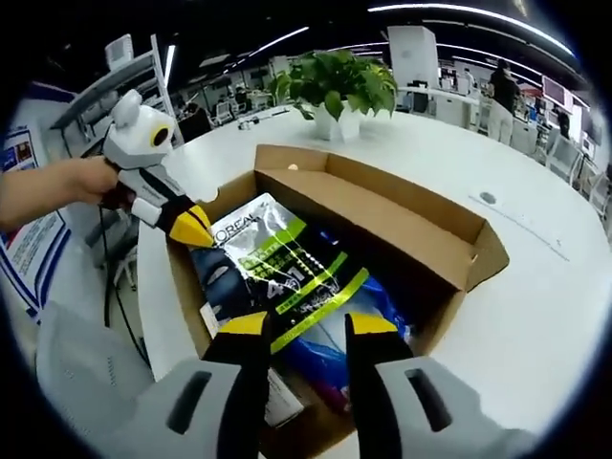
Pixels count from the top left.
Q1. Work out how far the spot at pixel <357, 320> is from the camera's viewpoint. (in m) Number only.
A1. 0.094

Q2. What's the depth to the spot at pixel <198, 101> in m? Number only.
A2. 4.500

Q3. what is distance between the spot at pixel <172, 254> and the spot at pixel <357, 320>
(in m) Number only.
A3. 0.192

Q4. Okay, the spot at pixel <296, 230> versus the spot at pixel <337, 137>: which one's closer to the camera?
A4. spot at pixel <296, 230>

